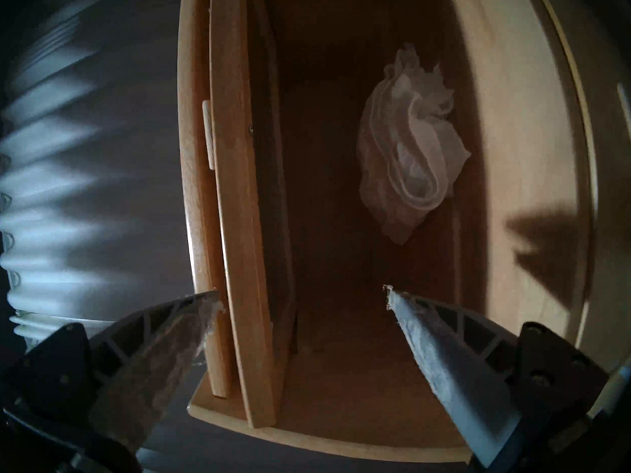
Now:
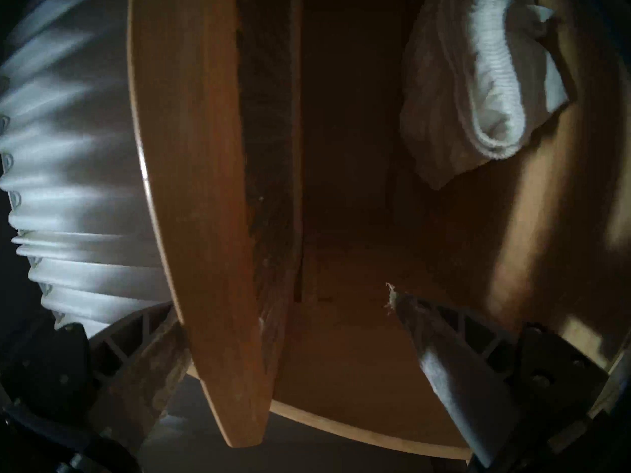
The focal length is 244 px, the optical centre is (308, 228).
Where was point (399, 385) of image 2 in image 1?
[388, 407]
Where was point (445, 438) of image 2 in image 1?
[434, 444]
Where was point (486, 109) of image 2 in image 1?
[411, 177]
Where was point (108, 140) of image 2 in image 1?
[110, 230]
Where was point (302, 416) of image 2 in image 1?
[303, 441]
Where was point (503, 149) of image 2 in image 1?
[430, 203]
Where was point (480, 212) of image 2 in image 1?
[435, 255]
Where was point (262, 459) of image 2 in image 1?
out of view
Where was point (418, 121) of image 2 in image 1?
[371, 194]
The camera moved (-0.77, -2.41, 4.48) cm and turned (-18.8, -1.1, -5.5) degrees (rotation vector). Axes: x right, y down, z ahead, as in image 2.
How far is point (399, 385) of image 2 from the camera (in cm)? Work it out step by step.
In image 1: (388, 407)
Lens distortion: too large to triangulate
Estimated depth ≈ 13.9 cm
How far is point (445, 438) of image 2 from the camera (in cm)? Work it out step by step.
In image 1: (434, 444)
Lens distortion: too large to triangulate
Estimated depth ≈ 10.6 cm
